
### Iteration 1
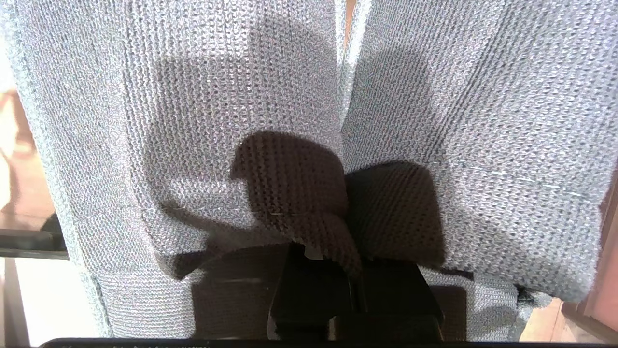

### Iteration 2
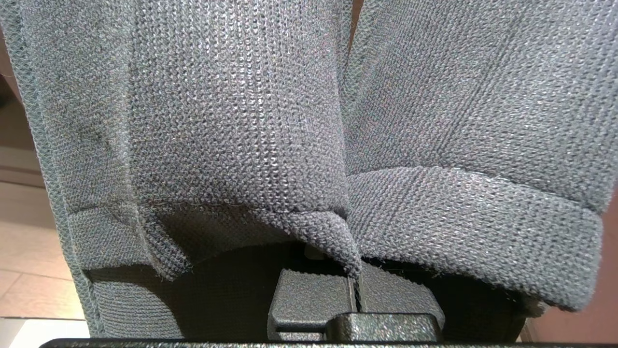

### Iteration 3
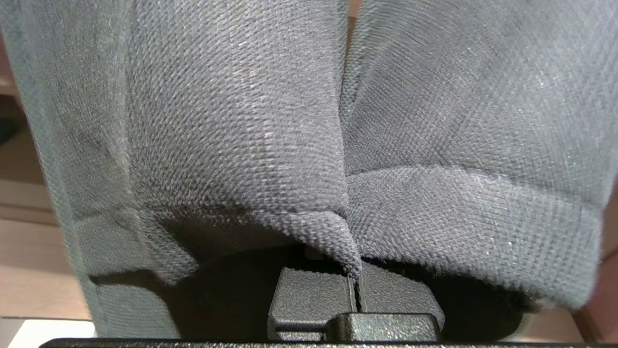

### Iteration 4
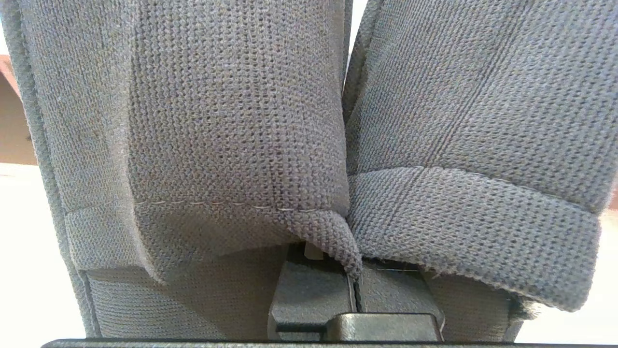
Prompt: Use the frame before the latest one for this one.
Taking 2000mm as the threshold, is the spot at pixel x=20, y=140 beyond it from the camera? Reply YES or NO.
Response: NO.

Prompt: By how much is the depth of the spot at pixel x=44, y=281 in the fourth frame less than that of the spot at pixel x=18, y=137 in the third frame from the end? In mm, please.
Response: 250

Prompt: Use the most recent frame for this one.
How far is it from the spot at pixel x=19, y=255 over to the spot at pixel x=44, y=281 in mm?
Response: 109

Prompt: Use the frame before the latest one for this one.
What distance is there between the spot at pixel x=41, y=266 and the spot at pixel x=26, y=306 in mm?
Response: 98

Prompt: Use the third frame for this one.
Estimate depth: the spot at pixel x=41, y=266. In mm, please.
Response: 751

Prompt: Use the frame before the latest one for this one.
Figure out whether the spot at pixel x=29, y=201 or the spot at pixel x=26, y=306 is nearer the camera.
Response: spot at pixel x=26, y=306

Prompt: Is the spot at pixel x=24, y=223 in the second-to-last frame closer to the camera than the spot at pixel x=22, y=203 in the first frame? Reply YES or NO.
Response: NO.

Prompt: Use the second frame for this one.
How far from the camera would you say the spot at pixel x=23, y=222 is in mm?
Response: 832

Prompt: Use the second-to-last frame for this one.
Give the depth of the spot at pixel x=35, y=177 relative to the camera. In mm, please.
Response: 849

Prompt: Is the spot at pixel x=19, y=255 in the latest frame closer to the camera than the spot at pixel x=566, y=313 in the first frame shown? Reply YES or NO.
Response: NO.

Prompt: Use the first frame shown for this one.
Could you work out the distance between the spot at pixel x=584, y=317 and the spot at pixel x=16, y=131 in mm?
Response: 1011

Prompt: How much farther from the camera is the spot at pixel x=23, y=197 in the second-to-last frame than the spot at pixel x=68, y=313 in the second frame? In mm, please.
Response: 122

